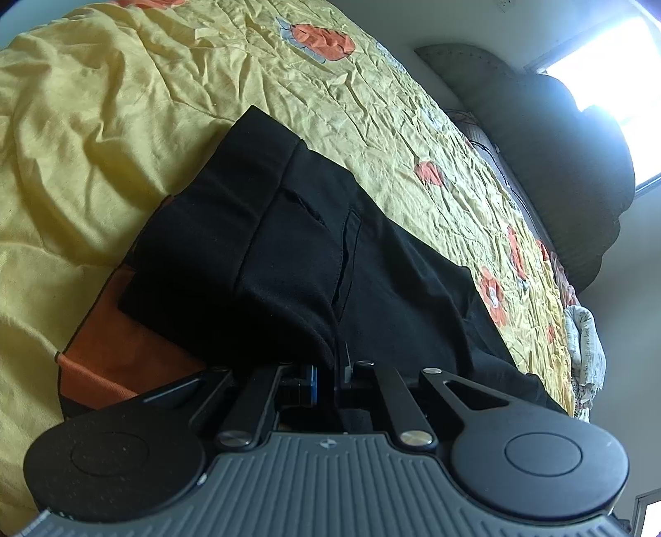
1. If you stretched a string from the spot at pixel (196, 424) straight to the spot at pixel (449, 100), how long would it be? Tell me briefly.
They're about 160.0 cm apart.
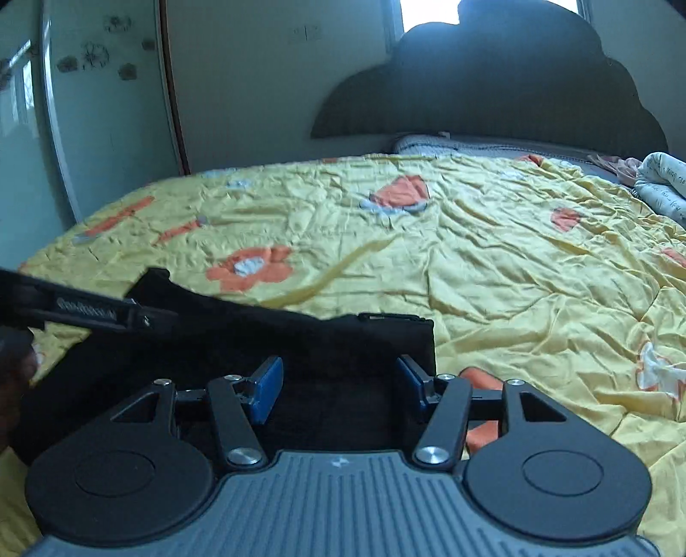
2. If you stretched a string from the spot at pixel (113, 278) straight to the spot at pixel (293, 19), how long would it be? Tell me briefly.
They're about 143.6 cm apart.
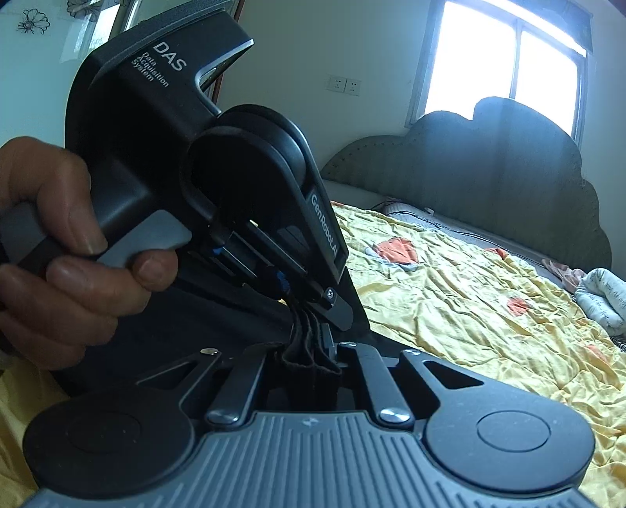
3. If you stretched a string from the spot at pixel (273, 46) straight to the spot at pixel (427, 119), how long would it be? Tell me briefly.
They're about 97.0 cm apart.
